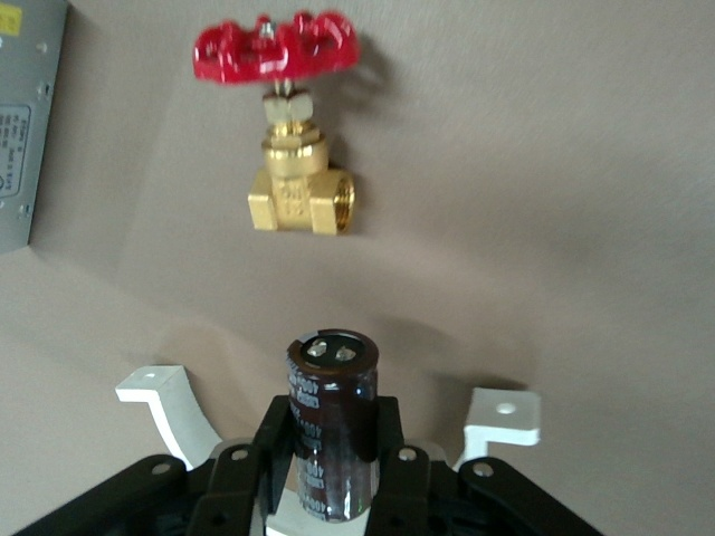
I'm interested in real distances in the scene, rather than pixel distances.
As the crow flies, pixel [241, 318] to pixel [374, 487] is 10 centimeters.
As the crow flies, pixel [401, 235] to pixel [526, 150] is 5 centimeters.
The camera's distance to pixel [543, 104] comes out to 14 centimeters.
Pixel [526, 150] is at a depth of 15 centimeters.
Pixel [401, 235] is at a depth of 17 centimeters.
Relative to the camera, pixel [286, 267] sits at a depth of 19 centimeters.
Between pixel [374, 487] and pixel [241, 318], the nearer to the camera turns out to be pixel [374, 487].
